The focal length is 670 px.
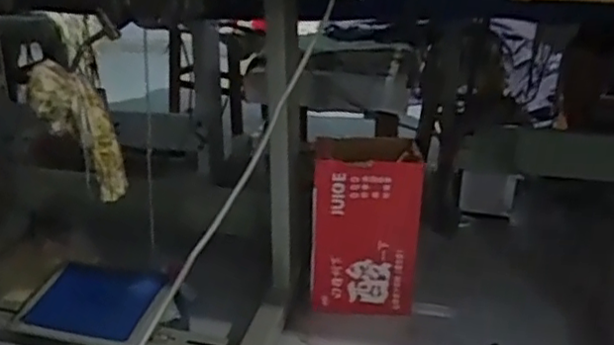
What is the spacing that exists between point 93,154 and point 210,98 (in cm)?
150.5

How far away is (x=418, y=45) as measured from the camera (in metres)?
2.44

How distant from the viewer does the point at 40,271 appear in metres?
1.67

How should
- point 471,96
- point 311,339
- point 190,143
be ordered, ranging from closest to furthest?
point 311,339 < point 190,143 < point 471,96

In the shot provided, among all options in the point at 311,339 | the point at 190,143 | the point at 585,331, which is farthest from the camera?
the point at 190,143

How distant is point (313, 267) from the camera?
1481mm

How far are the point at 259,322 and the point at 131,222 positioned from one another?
0.52 m

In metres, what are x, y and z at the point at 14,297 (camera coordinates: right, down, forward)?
(-0.657, 0.280, 1.490)

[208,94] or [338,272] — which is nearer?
[338,272]

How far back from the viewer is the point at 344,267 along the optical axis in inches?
59.04

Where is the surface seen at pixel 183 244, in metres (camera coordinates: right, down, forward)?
(-0.284, 0.167, 1.546)

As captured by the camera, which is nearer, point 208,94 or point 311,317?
point 311,317

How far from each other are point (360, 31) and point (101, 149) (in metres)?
1.87

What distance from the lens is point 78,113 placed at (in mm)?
1148

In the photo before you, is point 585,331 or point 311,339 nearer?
point 311,339

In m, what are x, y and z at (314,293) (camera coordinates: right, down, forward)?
(0.016, 0.268, 1.499)

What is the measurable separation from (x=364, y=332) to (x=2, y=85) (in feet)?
5.54

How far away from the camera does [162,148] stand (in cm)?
244.4

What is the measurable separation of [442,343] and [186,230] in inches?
24.53

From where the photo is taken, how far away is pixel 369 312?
1.51m

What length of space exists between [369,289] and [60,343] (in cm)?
66.2

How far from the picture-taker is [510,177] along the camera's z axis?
209.2 centimetres

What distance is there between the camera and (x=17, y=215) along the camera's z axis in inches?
66.46
